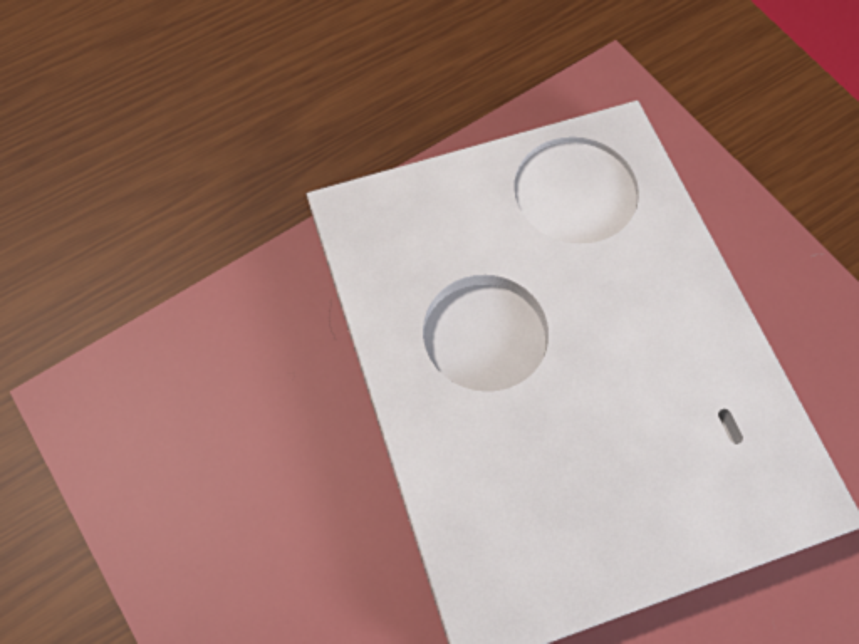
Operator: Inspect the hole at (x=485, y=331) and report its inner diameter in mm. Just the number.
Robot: 45
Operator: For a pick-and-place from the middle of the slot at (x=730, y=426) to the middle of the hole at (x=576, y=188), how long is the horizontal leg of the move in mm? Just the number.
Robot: 105
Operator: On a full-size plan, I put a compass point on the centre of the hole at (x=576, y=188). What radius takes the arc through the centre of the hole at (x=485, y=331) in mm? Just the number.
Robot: 70
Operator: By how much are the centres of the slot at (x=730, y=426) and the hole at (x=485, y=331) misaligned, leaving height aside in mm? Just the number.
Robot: 89
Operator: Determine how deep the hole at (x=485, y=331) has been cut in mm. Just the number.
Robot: 9
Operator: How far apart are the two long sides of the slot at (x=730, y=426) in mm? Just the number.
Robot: 5
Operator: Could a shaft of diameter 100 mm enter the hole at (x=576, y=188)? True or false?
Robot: false
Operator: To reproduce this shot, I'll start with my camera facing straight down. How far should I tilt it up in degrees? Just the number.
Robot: 23
